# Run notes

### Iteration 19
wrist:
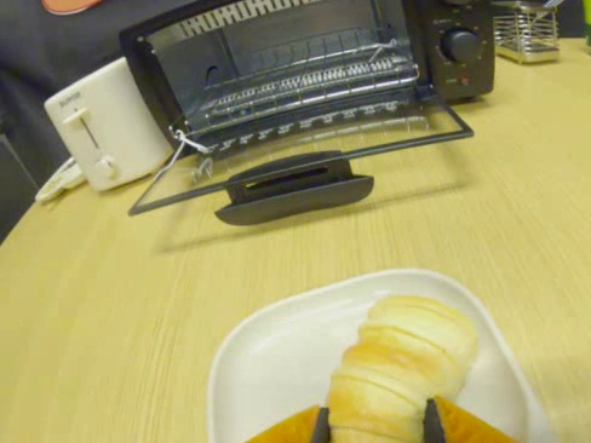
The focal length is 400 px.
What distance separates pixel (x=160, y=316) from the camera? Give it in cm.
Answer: about 24.7 centimeters

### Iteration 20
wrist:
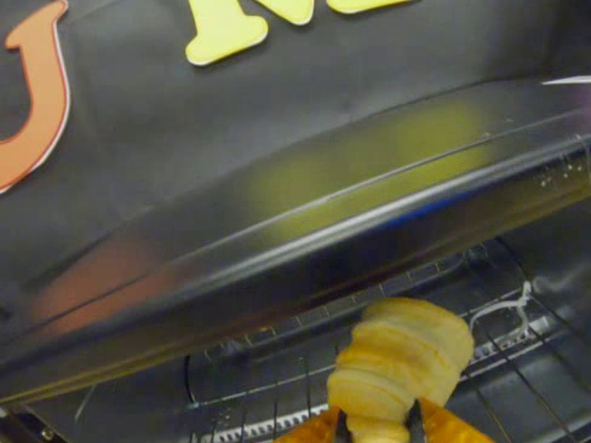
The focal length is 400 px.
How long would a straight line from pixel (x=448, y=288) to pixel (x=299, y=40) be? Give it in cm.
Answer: about 39.1 centimeters
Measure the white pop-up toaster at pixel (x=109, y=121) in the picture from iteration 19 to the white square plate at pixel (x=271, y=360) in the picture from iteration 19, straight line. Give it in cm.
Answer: about 35.2 centimeters
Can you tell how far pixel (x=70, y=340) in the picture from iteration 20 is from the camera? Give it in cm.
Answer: about 8.5 centimeters
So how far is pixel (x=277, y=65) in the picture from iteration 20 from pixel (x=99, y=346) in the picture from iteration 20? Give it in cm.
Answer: about 46.0 centimeters
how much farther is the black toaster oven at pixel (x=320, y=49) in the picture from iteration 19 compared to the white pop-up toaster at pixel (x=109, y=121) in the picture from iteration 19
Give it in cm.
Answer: about 11.3 centimeters
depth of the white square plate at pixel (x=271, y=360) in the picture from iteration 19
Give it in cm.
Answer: about 18.7 centimeters
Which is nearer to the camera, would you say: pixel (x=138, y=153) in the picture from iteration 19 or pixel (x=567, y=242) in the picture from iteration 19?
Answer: pixel (x=567, y=242) in the picture from iteration 19
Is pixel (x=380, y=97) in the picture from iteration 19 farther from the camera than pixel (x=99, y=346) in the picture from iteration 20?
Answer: yep
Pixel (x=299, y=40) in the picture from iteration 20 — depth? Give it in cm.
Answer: about 46.0 centimeters
